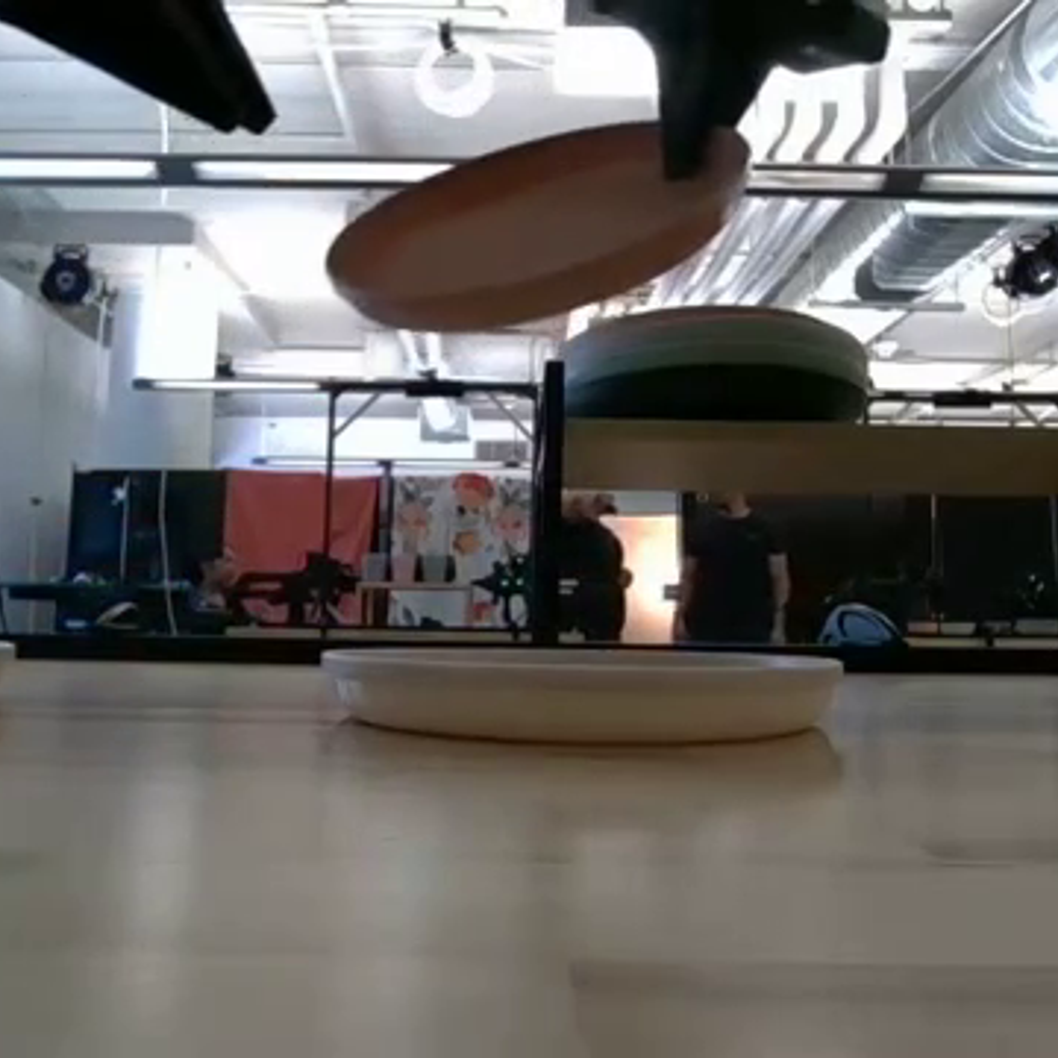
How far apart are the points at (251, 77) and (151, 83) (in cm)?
4.1
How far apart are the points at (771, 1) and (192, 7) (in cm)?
26.6
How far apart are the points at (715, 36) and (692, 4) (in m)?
0.018
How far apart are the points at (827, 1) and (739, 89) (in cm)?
7.2
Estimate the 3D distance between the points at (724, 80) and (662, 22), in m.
0.041
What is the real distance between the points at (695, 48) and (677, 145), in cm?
4.1
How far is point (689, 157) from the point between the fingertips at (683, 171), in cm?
1.0
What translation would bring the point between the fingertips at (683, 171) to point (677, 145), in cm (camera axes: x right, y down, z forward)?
-0.4, -1.0, -0.6
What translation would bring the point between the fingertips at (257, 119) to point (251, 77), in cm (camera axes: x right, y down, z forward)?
-0.4, -1.8, 0.6
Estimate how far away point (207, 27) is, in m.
0.355
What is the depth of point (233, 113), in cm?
33.4
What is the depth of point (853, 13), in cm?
44.5
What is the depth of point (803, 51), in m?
0.506
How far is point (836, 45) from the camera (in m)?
0.481
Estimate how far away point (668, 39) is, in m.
0.441
